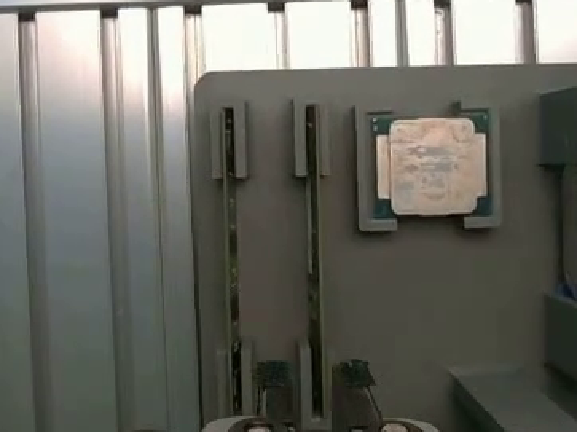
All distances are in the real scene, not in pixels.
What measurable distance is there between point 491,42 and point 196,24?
142 millimetres

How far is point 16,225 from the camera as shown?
0.972 feet

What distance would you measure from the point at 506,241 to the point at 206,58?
16.5 cm

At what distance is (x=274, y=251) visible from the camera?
29.5 centimetres

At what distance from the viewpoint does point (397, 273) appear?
0.297m

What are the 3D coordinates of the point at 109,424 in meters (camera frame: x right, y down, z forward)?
(-0.086, 0.099, 0.305)

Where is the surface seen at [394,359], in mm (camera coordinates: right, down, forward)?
(49, 66, 301)

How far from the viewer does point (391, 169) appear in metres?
0.280

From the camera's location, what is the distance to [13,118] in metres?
0.292

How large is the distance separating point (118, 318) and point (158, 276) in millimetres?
28

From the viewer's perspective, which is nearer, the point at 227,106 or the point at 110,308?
the point at 227,106

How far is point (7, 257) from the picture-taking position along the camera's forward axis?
0.297 m

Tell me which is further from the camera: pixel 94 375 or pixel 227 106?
pixel 94 375

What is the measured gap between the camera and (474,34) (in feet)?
0.976

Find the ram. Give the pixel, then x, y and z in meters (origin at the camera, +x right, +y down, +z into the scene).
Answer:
[311, 236], at (0.010, 0.009, 0.282)

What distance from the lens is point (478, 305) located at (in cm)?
30.1

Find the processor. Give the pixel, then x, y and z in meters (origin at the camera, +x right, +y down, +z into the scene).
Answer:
[439, 164], at (0.067, -0.023, 0.281)

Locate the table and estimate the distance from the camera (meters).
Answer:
[45, 252], 0.298 meters

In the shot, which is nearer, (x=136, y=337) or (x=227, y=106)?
(x=227, y=106)

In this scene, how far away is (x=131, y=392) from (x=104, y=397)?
0.013 m
